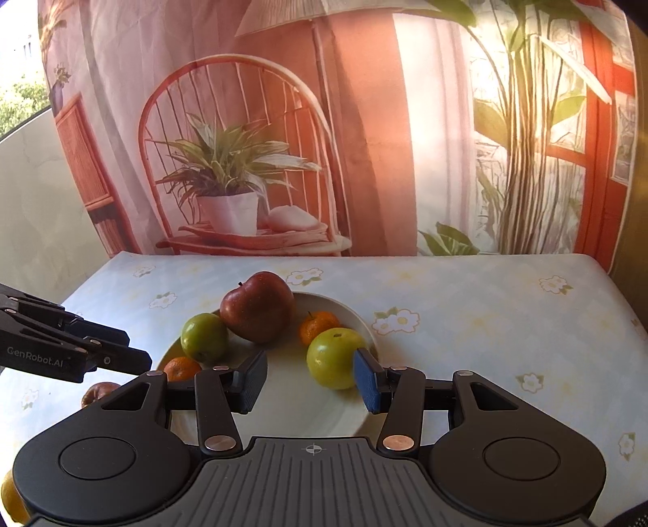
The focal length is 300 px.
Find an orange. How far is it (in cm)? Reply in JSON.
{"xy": [320, 321], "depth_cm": 25.3}
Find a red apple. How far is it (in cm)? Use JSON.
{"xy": [259, 308], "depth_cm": 25.1}
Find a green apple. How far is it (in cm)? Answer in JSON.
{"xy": [329, 357], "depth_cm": 20.5}
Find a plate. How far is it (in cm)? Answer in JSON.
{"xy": [293, 407], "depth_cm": 22.1}
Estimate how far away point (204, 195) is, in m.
0.531
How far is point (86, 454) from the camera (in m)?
0.043
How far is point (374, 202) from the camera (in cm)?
45.1
